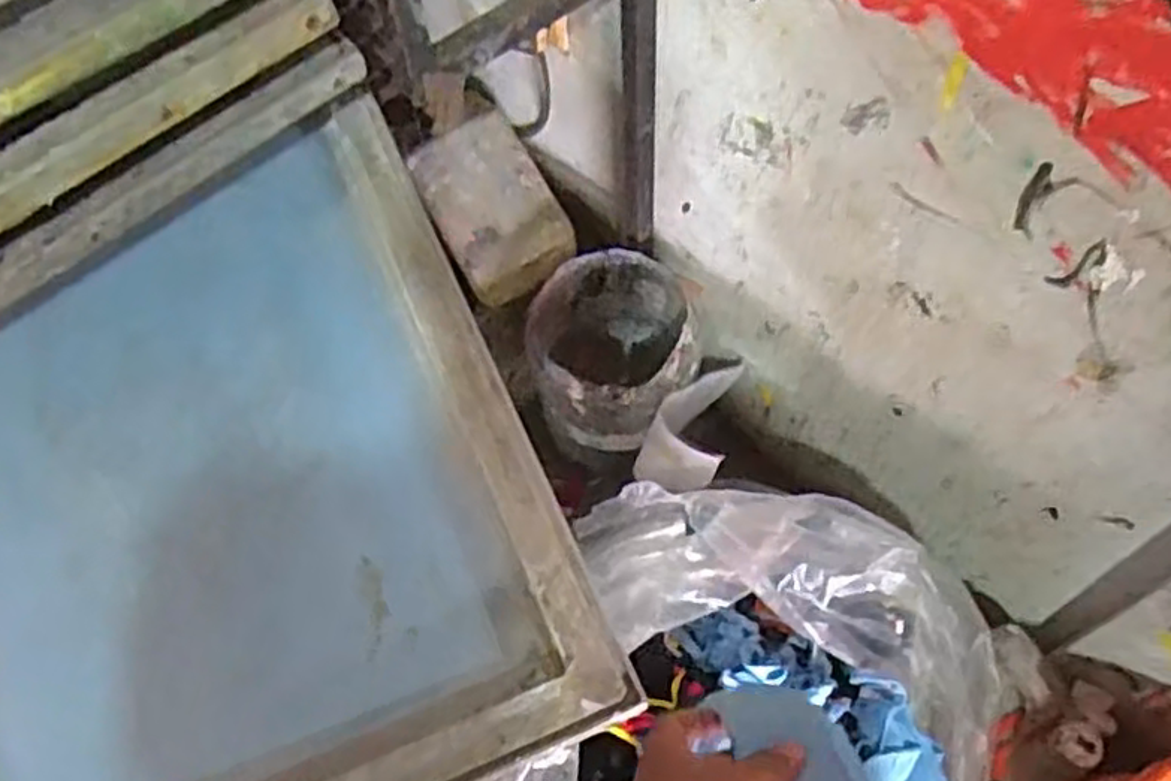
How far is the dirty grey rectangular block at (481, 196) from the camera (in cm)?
141.4
